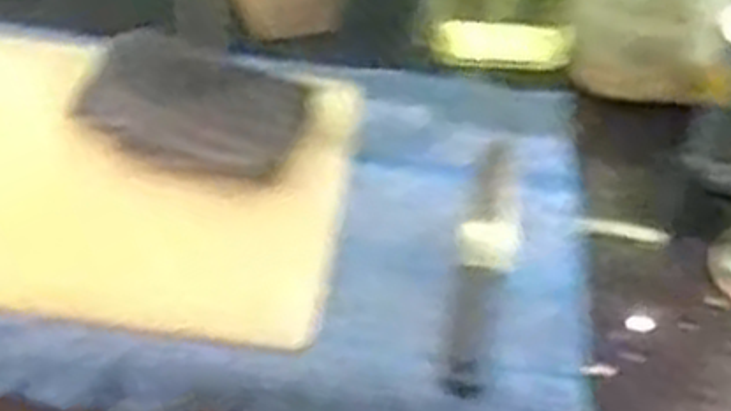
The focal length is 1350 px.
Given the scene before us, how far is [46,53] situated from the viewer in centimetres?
103.0

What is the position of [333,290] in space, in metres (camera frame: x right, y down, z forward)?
(-0.022, 0.058, 0.927)

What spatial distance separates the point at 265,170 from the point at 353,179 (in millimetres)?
64

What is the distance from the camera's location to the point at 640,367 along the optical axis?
0.895 metres

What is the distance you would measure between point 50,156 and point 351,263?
0.753ft

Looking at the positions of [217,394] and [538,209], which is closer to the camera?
[217,394]

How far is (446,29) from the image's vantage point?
3.480 feet

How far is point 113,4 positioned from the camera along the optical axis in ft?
3.621

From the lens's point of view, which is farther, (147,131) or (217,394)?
(147,131)

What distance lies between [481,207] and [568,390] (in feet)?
0.525

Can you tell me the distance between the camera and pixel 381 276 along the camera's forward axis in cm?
93.4

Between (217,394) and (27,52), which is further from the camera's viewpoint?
(27,52)

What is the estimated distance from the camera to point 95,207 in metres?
0.948

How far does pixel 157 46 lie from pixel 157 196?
145 mm

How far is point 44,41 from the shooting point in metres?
1.044

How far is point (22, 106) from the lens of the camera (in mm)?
993

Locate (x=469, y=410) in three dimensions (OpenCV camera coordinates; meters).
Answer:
(0.067, 0.132, 0.872)

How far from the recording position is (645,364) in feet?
2.934

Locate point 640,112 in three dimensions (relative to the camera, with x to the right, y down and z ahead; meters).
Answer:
(0.218, -0.074, 1.058)

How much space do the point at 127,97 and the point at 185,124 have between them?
5.2 centimetres
